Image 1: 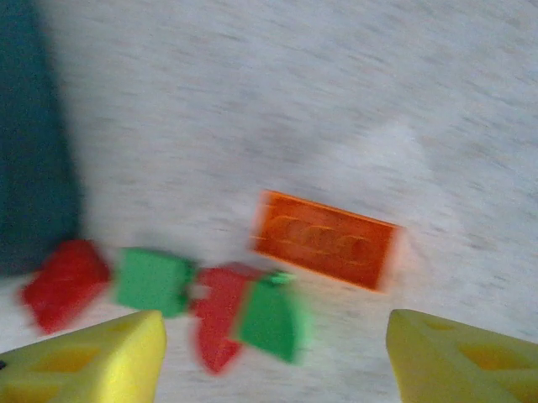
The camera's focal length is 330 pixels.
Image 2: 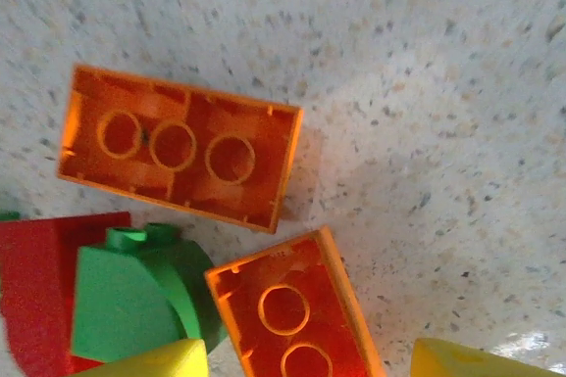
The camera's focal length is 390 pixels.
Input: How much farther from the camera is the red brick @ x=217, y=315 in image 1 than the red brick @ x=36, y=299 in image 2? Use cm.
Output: 5.3 cm.
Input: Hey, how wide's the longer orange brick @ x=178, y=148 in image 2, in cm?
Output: About 3.1 cm.
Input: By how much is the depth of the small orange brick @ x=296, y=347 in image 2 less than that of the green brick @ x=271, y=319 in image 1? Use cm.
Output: 5.0 cm.
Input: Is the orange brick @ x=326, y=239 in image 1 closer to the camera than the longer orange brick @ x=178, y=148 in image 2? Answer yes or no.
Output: No.
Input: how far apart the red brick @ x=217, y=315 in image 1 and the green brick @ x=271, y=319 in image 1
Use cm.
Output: About 2.5 cm.
